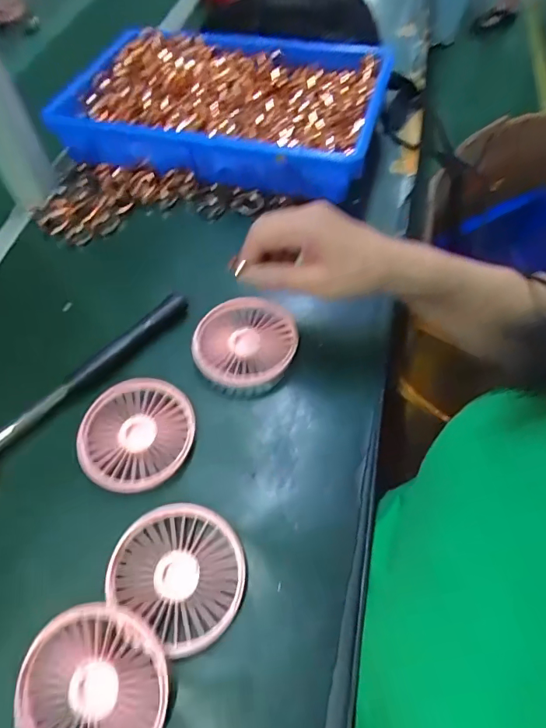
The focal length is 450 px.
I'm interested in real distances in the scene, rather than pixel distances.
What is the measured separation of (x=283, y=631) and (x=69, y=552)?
0.191 m

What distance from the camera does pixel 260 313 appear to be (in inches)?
15.92

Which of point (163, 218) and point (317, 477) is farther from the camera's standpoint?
point (163, 218)

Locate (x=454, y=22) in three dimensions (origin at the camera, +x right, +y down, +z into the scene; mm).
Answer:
(803, -1510, 2098)

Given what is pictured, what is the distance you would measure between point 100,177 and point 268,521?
442 mm

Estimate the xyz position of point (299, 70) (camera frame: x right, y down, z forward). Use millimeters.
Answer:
(33, -373, 593)

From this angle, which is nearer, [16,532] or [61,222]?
[16,532]

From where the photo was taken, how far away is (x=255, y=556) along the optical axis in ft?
1.014

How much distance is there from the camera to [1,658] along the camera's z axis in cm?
31.9

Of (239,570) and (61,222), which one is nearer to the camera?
(239,570)

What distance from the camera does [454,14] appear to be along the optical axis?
6.794 feet

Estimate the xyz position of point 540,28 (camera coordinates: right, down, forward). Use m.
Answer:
(1.240, -1.556, 2.210)

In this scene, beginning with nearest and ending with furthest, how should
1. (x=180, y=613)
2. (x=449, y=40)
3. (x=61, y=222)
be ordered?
(x=180, y=613), (x=61, y=222), (x=449, y=40)

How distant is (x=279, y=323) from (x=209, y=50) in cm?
42.8

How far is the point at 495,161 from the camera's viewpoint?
0.721m

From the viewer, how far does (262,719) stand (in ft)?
0.833

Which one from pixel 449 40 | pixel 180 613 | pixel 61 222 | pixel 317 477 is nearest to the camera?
pixel 180 613

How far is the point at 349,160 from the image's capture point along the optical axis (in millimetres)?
459

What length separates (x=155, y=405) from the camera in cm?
36.0

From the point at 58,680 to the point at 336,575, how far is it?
18.5 cm

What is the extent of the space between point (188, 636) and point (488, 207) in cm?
77.0

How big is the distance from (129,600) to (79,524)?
107 mm

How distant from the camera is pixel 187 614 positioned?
280mm
